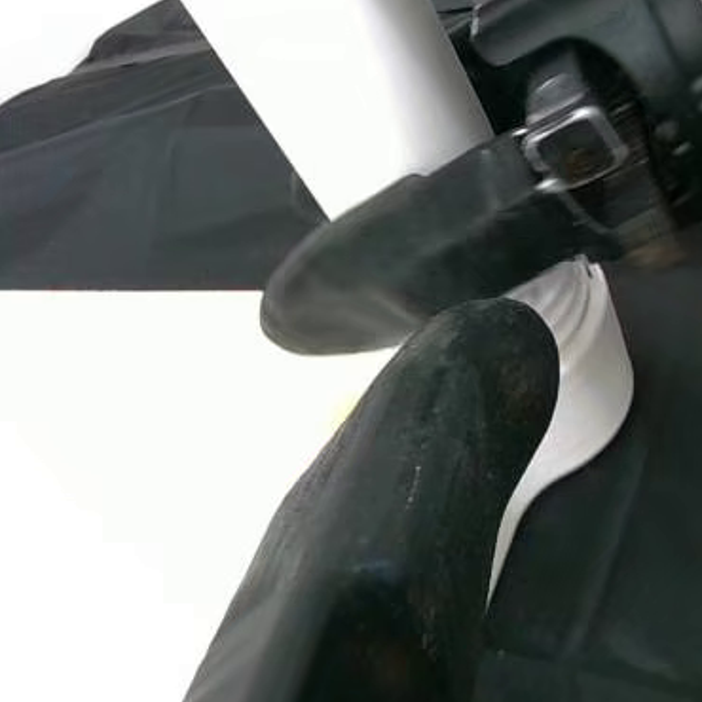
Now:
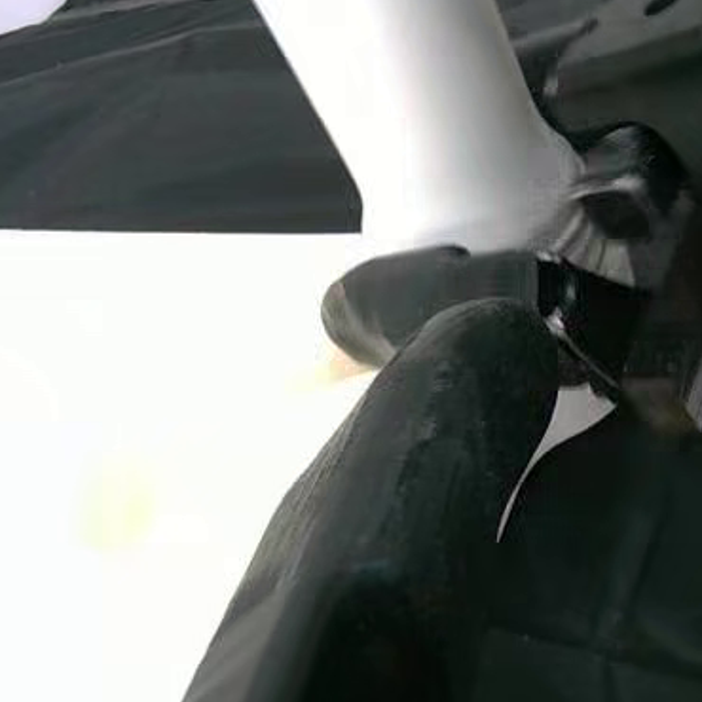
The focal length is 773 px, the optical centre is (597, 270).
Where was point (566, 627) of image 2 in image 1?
[537, 641]
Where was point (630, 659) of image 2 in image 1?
[593, 669]
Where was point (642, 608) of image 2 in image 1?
[605, 622]
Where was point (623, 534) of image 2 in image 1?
[589, 555]
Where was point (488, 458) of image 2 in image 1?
on the gripper
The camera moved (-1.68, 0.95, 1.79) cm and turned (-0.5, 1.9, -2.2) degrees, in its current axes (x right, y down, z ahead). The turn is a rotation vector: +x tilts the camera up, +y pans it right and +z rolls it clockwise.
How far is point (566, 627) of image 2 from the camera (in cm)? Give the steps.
In image 1: (537, 641)
Lens distortion: small
With the camera's turn undone = (537, 641) rotated by (0.5, -1.9, 2.2) degrees = (497, 631)
Disparity in x = 497 - 566 = -69 px
Pixels from centre = 497 - 597 = -100 px
Depth = (focal length * move right - pixels from centre * move ahead) / disparity = (773 * (-1.68) - (-100) * 1.79) / (-69) = (-1298.64 - (-179)) / (-69) = -1119.64 / (-69) = 16.2 cm
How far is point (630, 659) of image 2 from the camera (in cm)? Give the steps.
In image 1: (593, 669)
Lens distortion: small
With the camera's turn undone = (593, 669) rotated by (0.5, -1.9, 2.2) degrees = (552, 660)
Disparity in x = 552 - 630 = -78 px
Pixels from centre = 552 - 597 = -45 px
Depth = (focal length * move right - pixels from centre * move ahead) / disparity = (773 * (-1.68) - (-45) * 1.79) / (-78) = (-1298.64 - (-80.55)) / (-78) = -1218.09 / (-78) = 15.6 cm
